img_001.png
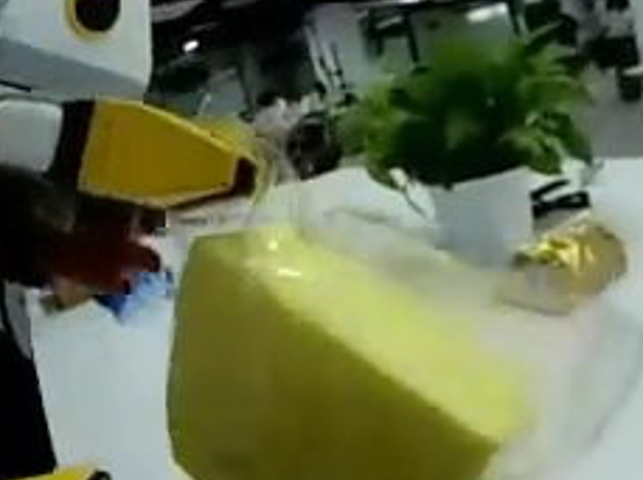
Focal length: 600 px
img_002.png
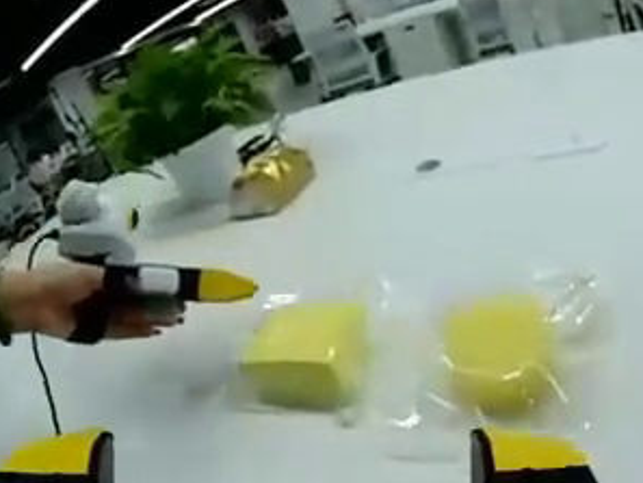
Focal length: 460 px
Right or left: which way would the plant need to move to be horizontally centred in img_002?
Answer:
right
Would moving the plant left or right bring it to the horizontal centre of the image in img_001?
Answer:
left
